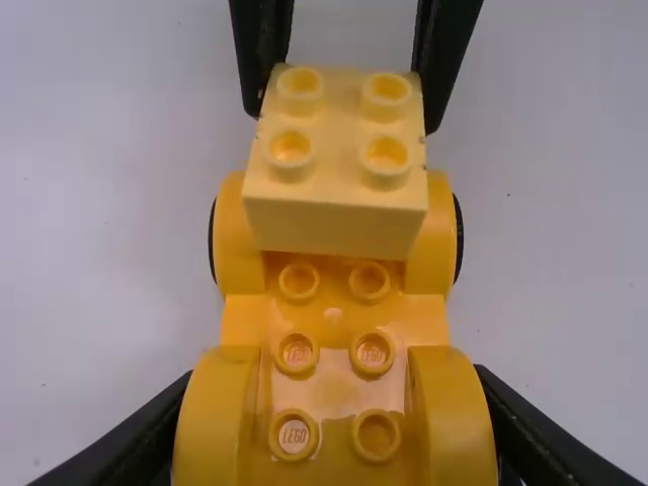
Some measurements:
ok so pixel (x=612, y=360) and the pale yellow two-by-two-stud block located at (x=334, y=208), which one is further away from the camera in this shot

Pixel (x=612, y=360).

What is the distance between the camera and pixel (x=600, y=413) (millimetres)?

99 millimetres.

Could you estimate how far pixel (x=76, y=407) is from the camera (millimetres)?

99 millimetres.

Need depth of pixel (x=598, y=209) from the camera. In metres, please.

0.126 metres.

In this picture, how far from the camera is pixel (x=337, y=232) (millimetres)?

75 millimetres.

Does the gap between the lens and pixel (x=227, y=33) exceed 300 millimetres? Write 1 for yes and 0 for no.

0

